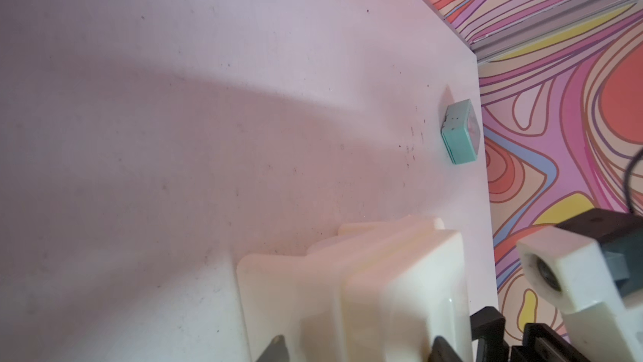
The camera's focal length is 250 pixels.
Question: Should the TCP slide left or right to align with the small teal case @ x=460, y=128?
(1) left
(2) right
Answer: (2)

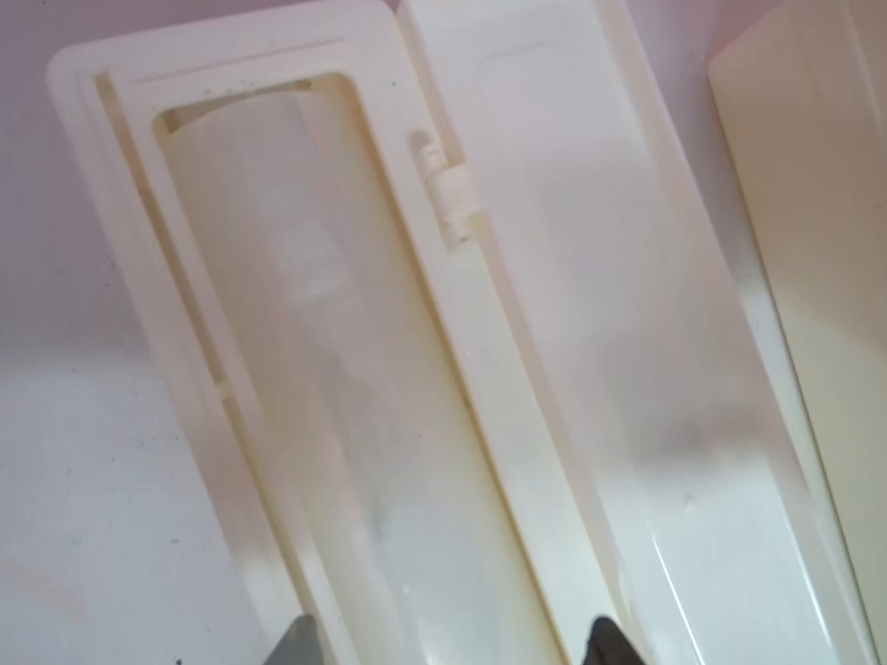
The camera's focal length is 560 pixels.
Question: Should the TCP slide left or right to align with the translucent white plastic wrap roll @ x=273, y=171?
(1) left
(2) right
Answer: (1)

